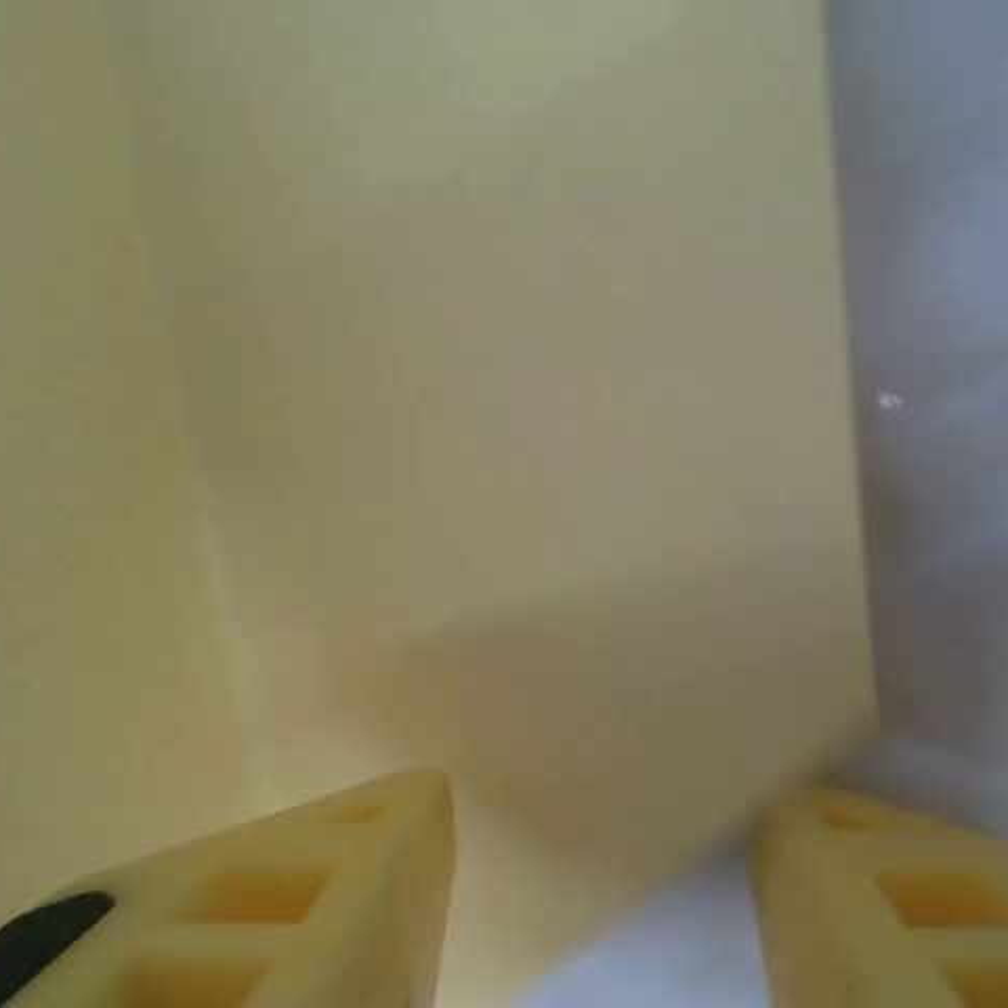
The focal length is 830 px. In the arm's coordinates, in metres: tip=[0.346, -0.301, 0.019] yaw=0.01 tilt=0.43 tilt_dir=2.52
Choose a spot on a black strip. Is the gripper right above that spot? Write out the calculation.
Black strip: pixel (30, 943)
Going straight down, the gripper lands at: (609, 805)
Offset right in the picture: about -0.027 m
Offset up in the picture: about 0.010 m (measured parallel to the ground, though from here the point appears below the landing spot)
Picture right, in the arm's axes = (cos(yaw), sin(yaw)) = (cos(0.01), sin(0.01)) = (1.000, 0.010)
Picture up, in the arm's axes = (-sin(yaw), cos(yaw)) = (-0.010, 1.000)
Move = offset right * picture right + offset up * picture up = -0.027 * (1.000, 0.010) + 0.010 * (-0.010, 1.000) = (-0.027, 0.010) m
Goal = tip + move = (0.346, -0.301) + (-0.027, 0.010) = (0.319, -0.291) m
Length of the move = sqrt((-0.027)^2 + 0.010^2) = 0.029 m
Lined up (within 0.02 m)? 0.029 >= 0.02, so no
